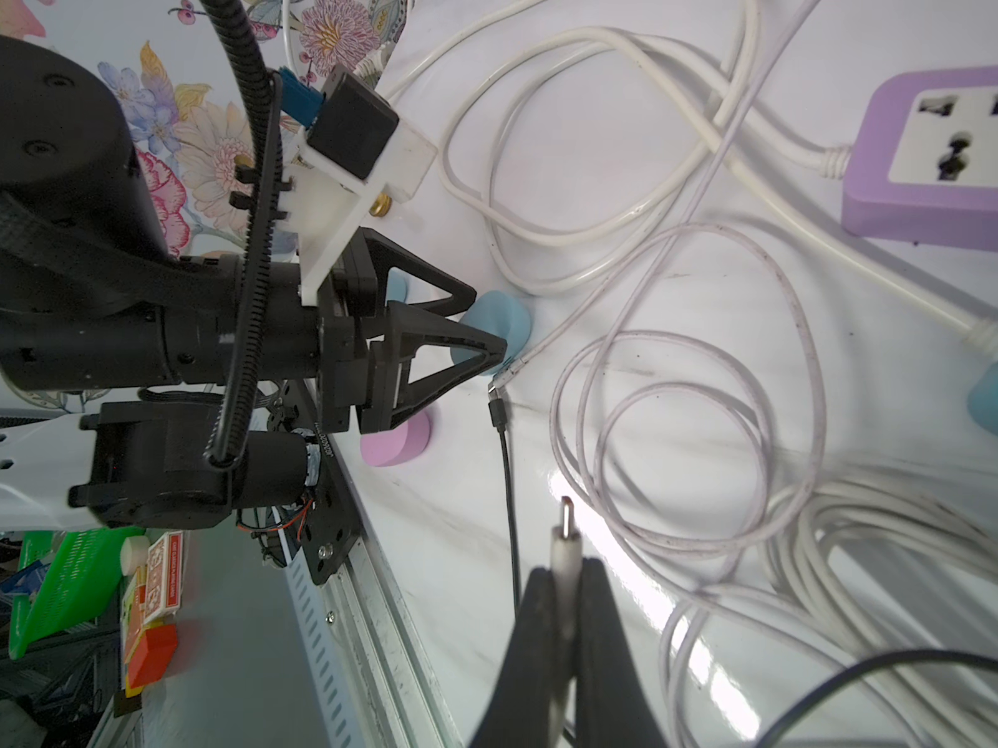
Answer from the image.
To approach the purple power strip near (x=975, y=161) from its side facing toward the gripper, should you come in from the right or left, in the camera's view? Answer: left
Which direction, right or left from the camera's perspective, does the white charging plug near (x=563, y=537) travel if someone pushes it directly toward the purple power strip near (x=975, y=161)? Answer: right
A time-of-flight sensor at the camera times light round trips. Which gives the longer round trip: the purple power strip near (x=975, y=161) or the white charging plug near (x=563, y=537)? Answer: the purple power strip
